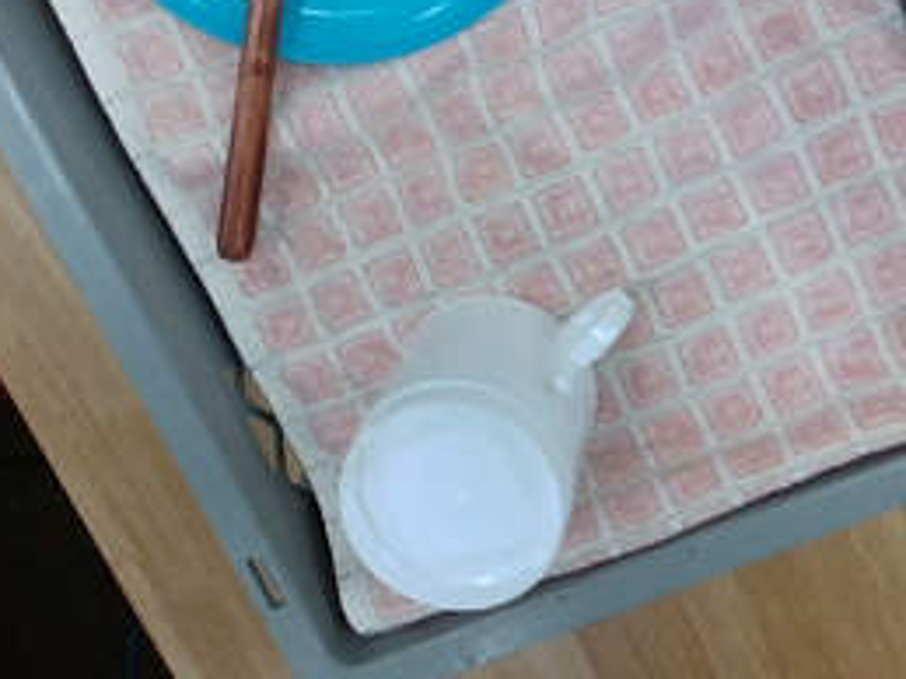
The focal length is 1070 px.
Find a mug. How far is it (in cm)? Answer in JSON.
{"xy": [480, 453], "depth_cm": 30.1}
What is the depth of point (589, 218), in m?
0.355
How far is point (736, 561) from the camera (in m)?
0.360
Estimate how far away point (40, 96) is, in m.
0.341
